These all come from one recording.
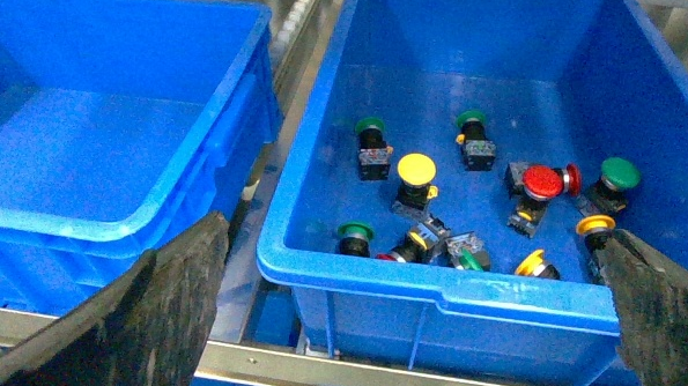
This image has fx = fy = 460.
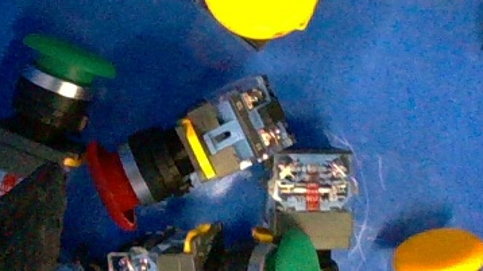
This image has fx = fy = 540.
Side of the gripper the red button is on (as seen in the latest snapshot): left
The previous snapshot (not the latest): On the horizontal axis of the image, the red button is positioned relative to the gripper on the right.
